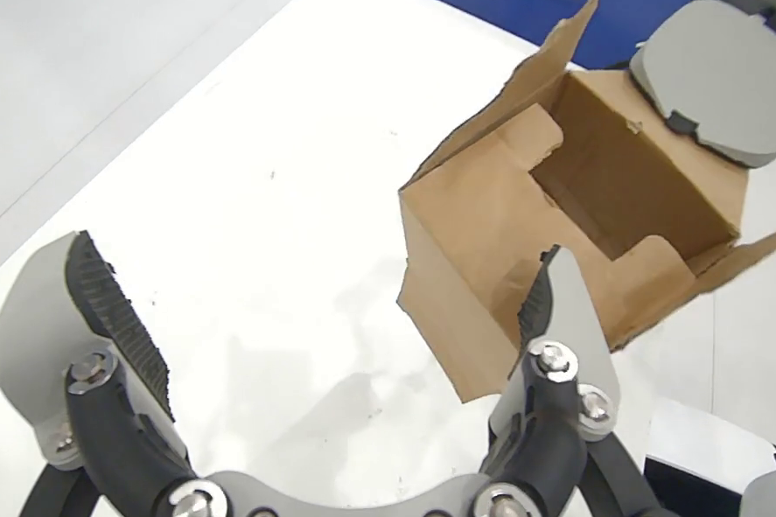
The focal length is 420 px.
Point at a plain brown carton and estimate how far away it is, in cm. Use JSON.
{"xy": [570, 159], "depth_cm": 16.8}
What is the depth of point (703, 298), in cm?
130.4
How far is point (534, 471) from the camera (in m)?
0.068
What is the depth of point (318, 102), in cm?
51.4
